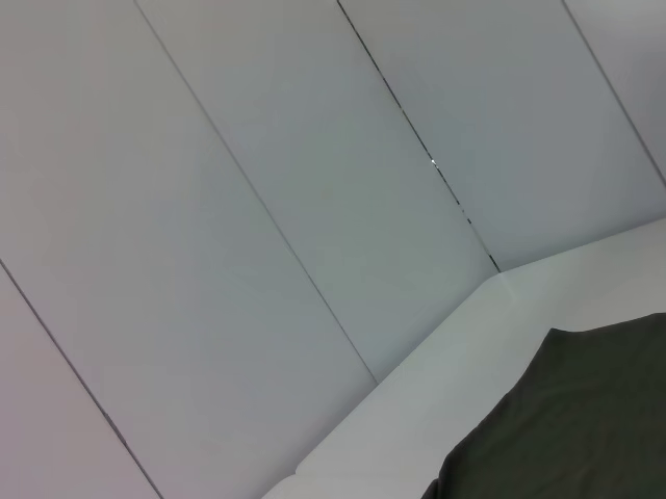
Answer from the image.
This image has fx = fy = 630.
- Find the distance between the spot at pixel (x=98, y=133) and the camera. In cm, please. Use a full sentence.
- Relative to the camera, the spot at pixel (x=98, y=133) sits at a depth of 89.4 cm.
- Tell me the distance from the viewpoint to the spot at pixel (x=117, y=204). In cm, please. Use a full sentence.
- From where the picture was taken, the spot at pixel (x=117, y=204) is about 88.9 cm away.
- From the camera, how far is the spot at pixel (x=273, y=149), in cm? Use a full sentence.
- In this image, the depth of the spot at pixel (x=273, y=149) is roughly 105.0 cm.
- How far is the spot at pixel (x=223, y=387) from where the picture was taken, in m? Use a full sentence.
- From the viewpoint of this photo, the spot at pixel (x=223, y=387) is 0.920 m away.
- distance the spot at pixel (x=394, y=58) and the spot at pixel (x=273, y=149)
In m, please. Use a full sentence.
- The straight-line distance between the spot at pixel (x=394, y=58) and the spot at pixel (x=273, y=149) is 0.317 m.
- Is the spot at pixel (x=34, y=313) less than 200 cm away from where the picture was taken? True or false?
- true
